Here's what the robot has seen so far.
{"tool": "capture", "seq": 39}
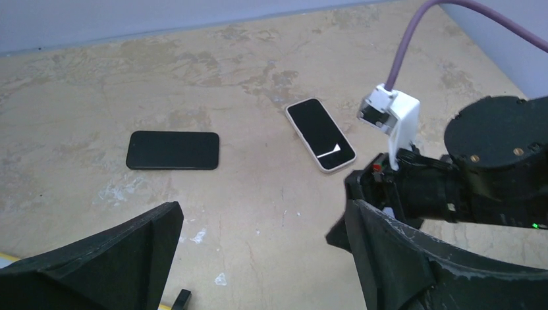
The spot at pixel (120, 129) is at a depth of 49.3 centimeters.
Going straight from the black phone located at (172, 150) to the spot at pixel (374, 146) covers 36.3 centimeters.
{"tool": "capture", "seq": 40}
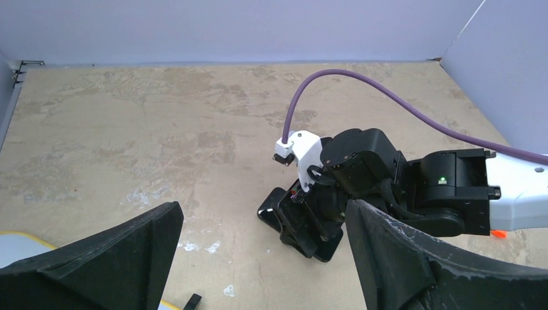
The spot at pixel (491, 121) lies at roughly 79.9 centimeters from the camera.
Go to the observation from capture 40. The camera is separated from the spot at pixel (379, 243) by 10.5 centimeters.
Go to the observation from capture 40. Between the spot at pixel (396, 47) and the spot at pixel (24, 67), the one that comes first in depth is the spot at pixel (24, 67).
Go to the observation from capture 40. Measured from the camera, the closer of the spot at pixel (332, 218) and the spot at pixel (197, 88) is the spot at pixel (332, 218).
